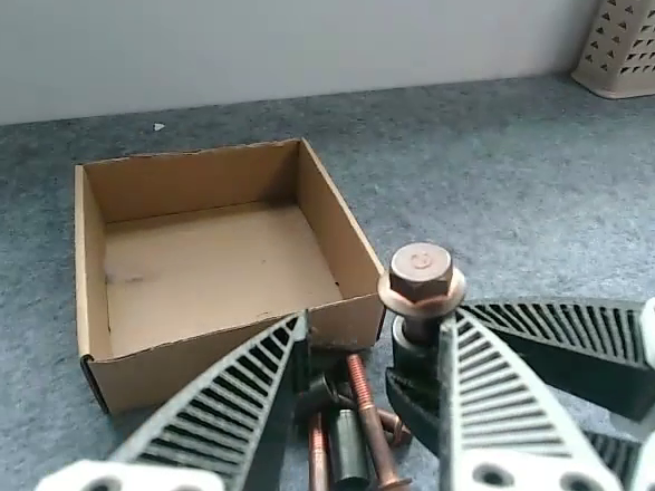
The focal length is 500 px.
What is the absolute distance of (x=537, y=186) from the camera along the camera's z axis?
41.0cm

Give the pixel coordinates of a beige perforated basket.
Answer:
[641, 34]

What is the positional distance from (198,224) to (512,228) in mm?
227

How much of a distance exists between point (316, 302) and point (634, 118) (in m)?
0.410

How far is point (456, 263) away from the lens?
0.339 meters

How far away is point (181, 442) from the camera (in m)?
0.086

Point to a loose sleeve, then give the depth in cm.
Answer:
[349,450], 23.0 cm

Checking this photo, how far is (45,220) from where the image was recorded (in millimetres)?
343

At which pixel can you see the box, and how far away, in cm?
[206, 269], 31.9 cm

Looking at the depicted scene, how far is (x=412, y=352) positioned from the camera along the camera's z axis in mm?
129

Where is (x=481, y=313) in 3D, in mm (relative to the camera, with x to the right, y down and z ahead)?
(43, 19, 141)

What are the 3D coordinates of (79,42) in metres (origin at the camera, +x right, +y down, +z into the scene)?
(-0.199, -0.163, 0.411)

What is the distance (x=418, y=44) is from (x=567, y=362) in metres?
0.474

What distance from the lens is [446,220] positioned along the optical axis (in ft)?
1.219

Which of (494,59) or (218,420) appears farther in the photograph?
(494,59)

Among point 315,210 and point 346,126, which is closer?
point 315,210

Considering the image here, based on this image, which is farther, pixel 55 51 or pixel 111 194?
pixel 55 51

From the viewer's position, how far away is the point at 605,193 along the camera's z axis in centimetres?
41.1

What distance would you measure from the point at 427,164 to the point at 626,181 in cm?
17.1

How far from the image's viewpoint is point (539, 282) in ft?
1.094
